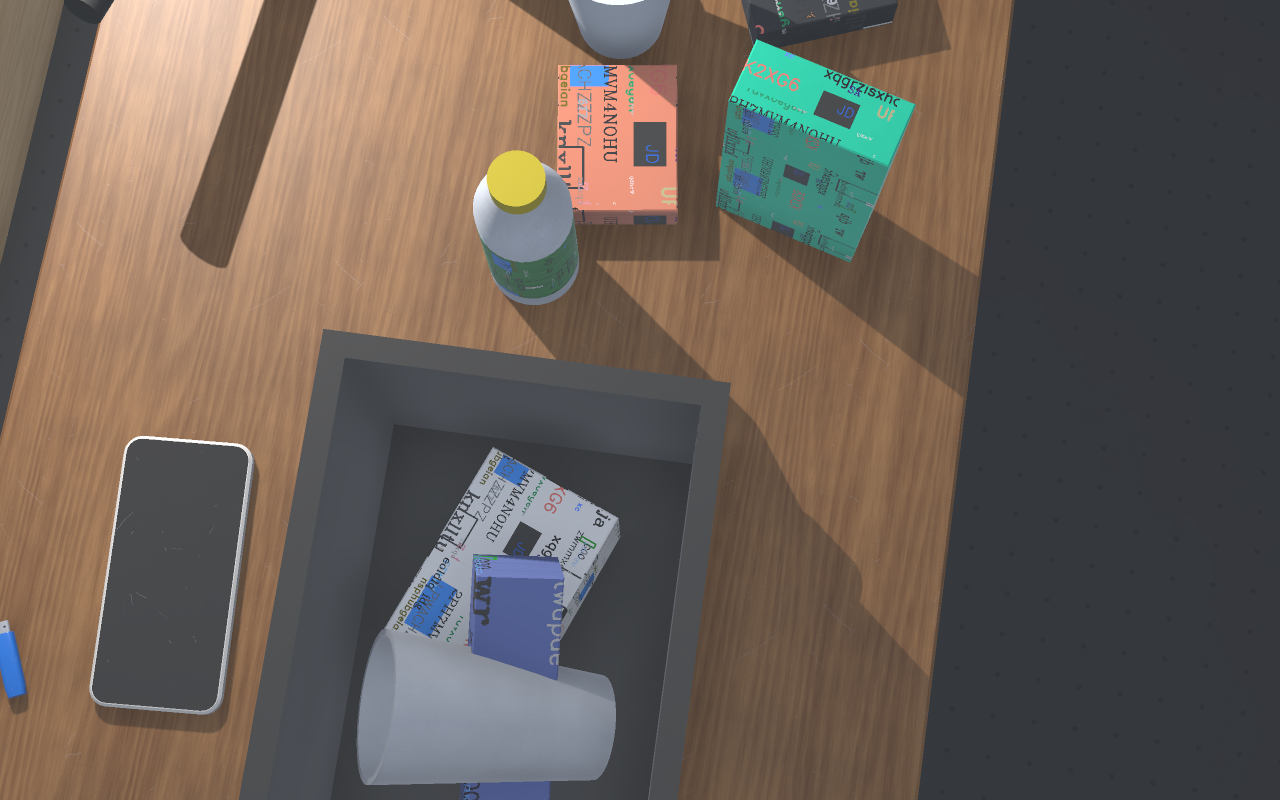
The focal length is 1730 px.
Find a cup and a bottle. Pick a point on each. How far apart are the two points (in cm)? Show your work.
Cup: pixel (476, 718), depth ≈ 82.4 cm
Bottle: pixel (527, 228), depth ≈ 90.5 cm
Gap in the image plane ≈ 24.2 cm
Depth gap = 90.5 − 82.4 = 8.1 cm
Straight-line distance = √(gap in the image plane² + depth gap²) = √(24.2² + 8.1²) = 25.5 cm
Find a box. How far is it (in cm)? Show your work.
Pixel: (807, 149)
Edge pixels: (726, 119), (883, 183)
Size in the image = √((883 − 726)² + (183 − 119)²) = 170 px
True size ≈ 8.7 cm
Depth = focal length × true size / size in the image = 1730 × 8.7 / 170 = 88.5 cm
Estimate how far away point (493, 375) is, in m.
0.84
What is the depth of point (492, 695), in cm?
83.1
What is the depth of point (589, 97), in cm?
102.1
